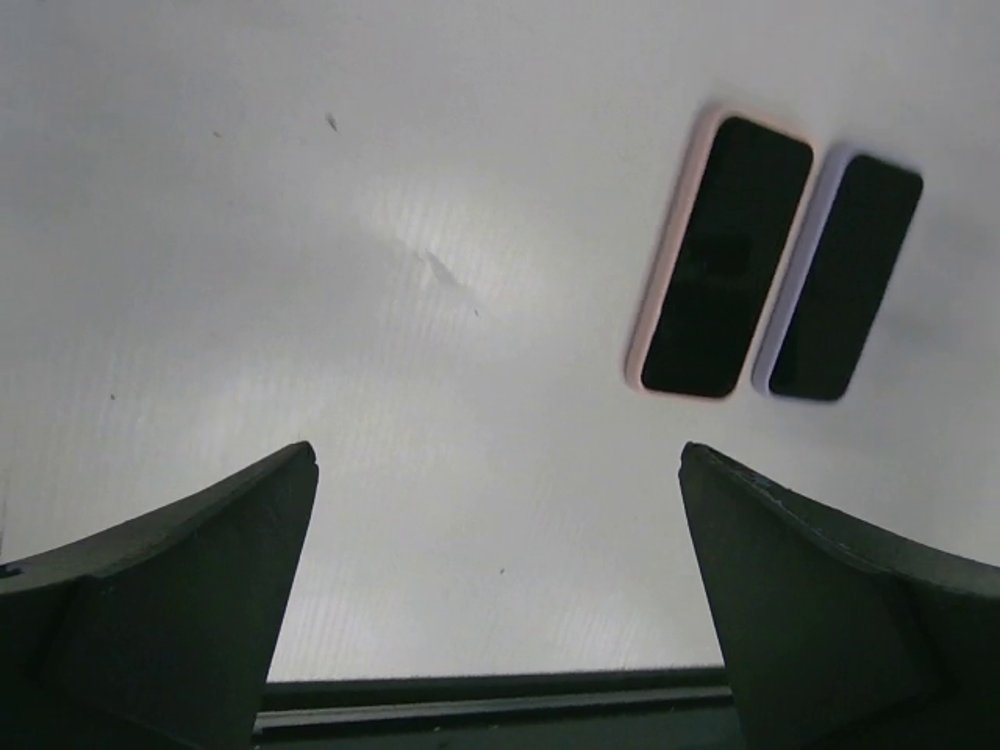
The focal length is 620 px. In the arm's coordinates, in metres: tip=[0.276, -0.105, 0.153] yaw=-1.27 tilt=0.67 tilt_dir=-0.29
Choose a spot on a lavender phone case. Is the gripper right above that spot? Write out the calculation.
Lavender phone case: at (841, 278)
Spot straight below the gripper: (373, 325)
Gap right in the image ≈ 0.269 m
Gap up in the image ≈ 0.003 m
Image right, in the arm's axes = (cos(yaw), sin(yaw)) = (cos(-1.27), sin(-1.27)) = (0.296, -0.955)
Image up, in the arm's axes = (-sin(yaw), cos(yaw)) = (0.955, 0.296)
Move = gap right × image right + gap up × image up = 0.269 × (0.296, -0.955) + 0.003 × (0.955, 0.296) = (0.082, -0.256) m
New position = tip + move = (0.276, -0.105) + (0.082, -0.256) = (0.358, -0.361) m
Length of the move = √(0.082² + (-0.256)²) = 0.269 m
Lined up (within 0.02 m)? 0.269 ≥ 0.02, so no
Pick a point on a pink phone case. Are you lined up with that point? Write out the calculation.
Pink phone case: at (722, 258)
Spot straight below the gripper: (373, 325)
Gap right in the image ≈ 0.180 m
Gap up in the image ≈ 0.020 m
Image right, in the arm's axes = (cos(yaw), sin(yaw)) = (cos(-1.27), sin(-1.27)) = (0.296, -0.955)
Image up, in the arm's axes = (-sin(yaw), cos(yaw)) = (0.955, 0.296)
Move = gap right × image right + gap up × image up = 0.180 × (0.296, -0.955) + 0.020 × (0.955, 0.296) = (0.072, -0.166) m
New position = tip + move = (0.276, -0.105) + (0.072, -0.166) = (0.348, -0.271) m
Length of the move = √(0.072² + (-0.166)²) = 0.181 m
Lined up (within 0.02 m)? 0.181 ≥ 0.02, so no
